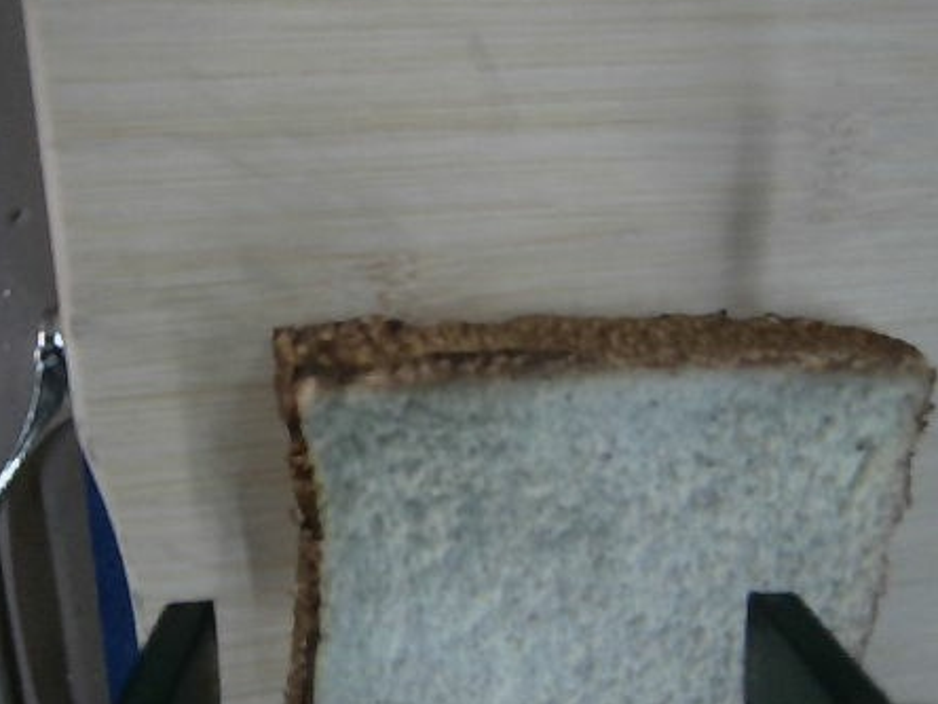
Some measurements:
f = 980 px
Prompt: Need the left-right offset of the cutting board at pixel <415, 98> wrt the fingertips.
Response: 1.0 centimetres to the left, roughly.

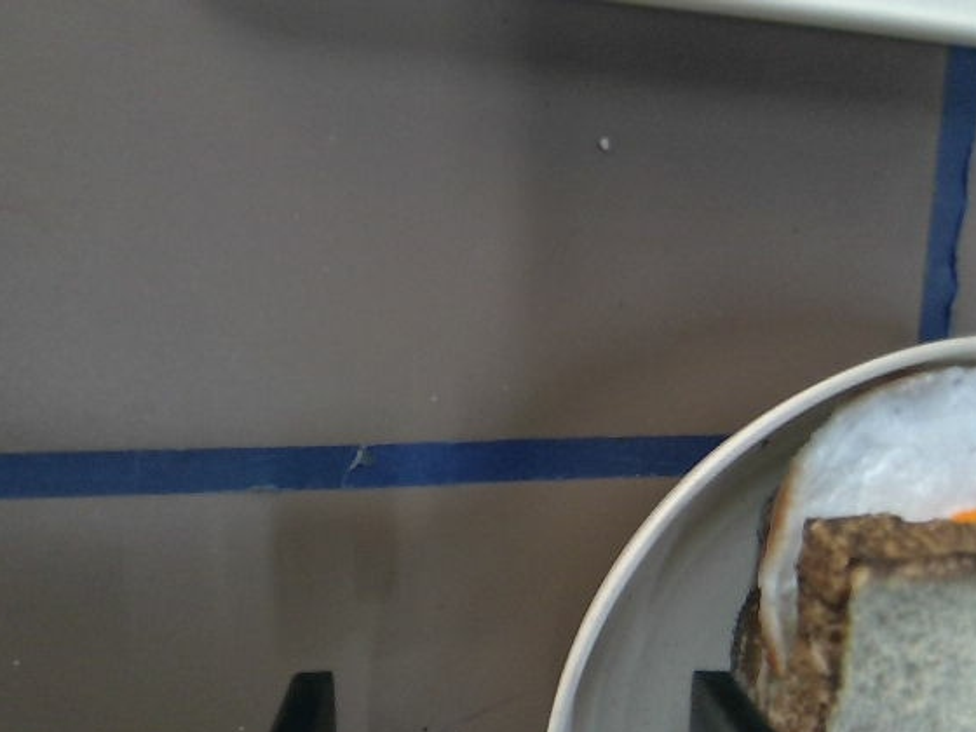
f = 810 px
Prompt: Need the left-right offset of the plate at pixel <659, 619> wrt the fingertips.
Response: 3.6 centimetres to the right, roughly.

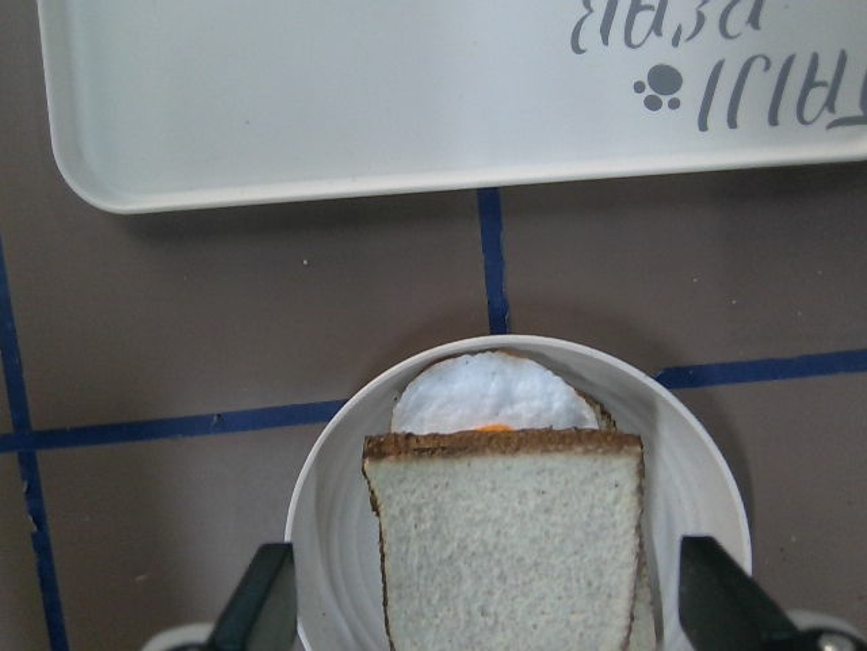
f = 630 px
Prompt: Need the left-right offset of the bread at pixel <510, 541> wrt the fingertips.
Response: 1.7 centimetres to the right, roughly.

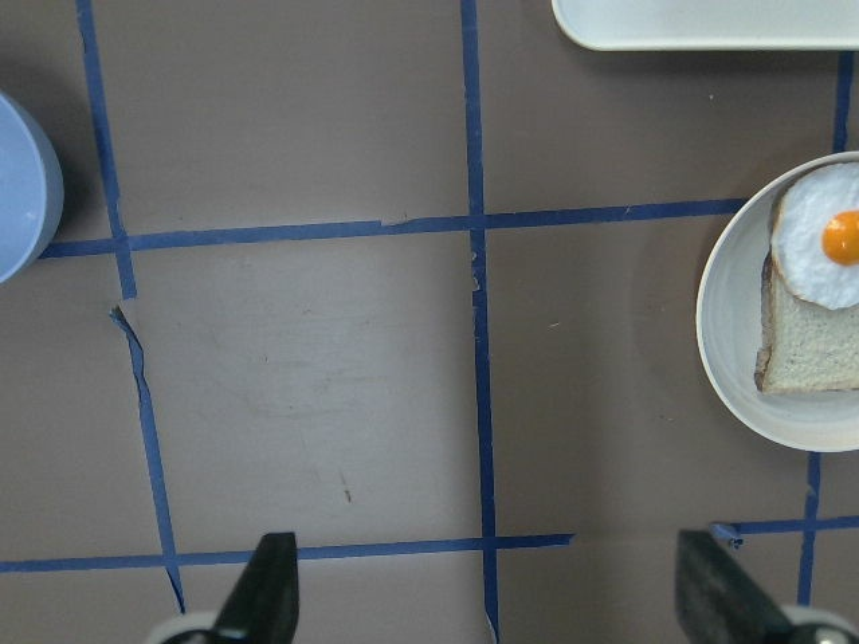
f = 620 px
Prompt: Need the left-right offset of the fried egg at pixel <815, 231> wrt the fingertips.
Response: 22.7 centimetres to the right, roughly.

